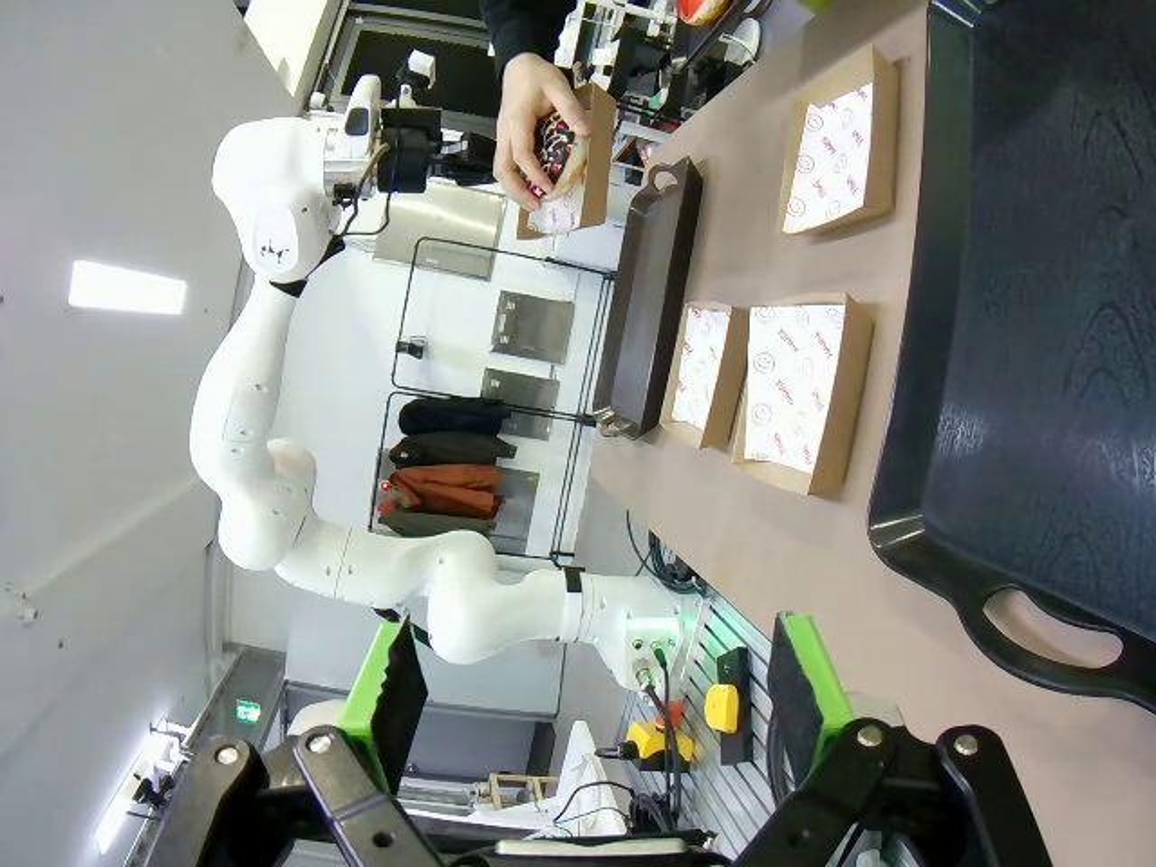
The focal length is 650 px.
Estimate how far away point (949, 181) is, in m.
0.335
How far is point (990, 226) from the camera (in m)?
0.311
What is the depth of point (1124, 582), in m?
0.207
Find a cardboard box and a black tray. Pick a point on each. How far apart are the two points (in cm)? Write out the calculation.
Cardboard box: pixel (840, 414), depth ≈ 43.9 cm
Black tray: pixel (660, 311), depth ≈ 81.4 cm
Offset in the image plane ≈ 17.1 cm
Depth offset = 81.4 − 43.9 = 37.5 cm
Total distance = √(offset in the image plane² + depth offset²) = √(17.1² + 37.5²) = 41.2 cm
